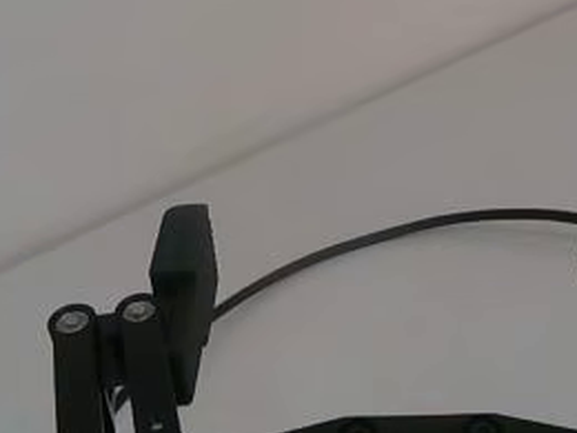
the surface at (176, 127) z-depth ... 48.1cm
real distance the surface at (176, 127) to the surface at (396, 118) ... 12.2cm
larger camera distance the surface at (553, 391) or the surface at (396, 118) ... the surface at (396, 118)
